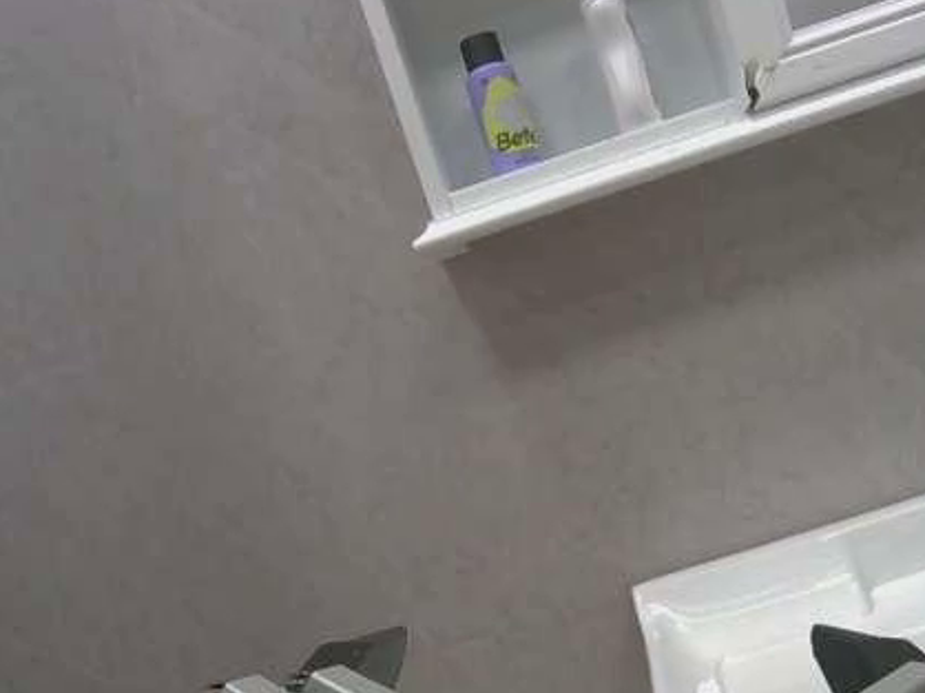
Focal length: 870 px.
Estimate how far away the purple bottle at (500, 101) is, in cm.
53.3
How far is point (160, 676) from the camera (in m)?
0.646
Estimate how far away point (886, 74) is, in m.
0.515
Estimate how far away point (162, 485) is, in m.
0.625
